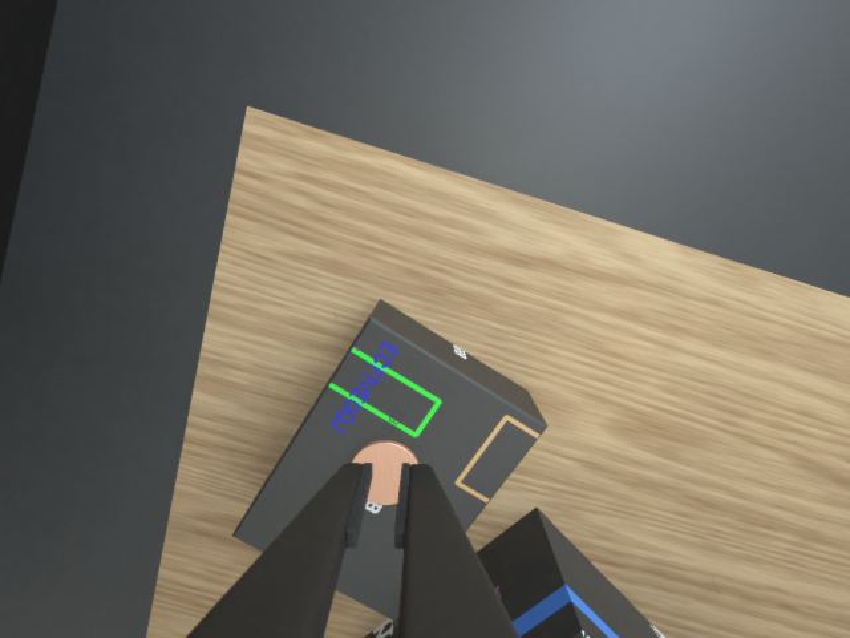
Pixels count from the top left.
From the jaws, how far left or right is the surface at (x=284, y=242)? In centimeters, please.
Best guess: 4.0 cm left.
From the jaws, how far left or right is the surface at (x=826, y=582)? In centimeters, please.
Best guess: 17.9 cm right.
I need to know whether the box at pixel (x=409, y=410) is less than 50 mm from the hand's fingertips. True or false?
True.
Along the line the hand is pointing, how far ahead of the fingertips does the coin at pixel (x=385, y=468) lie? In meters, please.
0.020 m more.
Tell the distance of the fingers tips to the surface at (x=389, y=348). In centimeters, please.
The fingertips are 3.4 cm from the surface at (x=389, y=348).
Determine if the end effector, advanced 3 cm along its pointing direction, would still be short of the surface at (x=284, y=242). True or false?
True.
